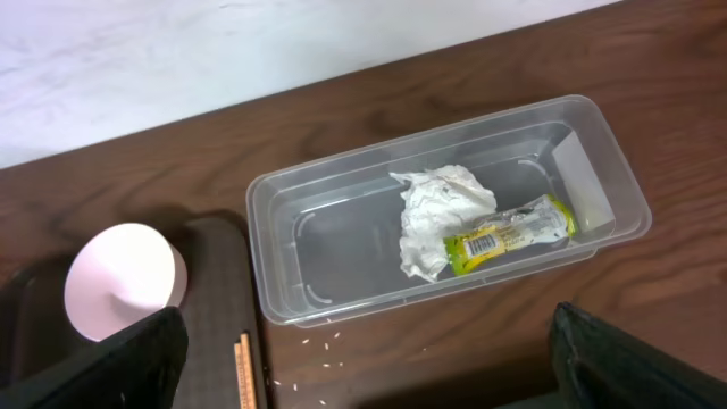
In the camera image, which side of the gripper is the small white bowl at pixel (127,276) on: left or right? left
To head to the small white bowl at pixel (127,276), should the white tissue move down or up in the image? down
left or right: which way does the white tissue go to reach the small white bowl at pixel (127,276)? left
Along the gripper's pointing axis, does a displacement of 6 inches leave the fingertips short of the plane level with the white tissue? yes
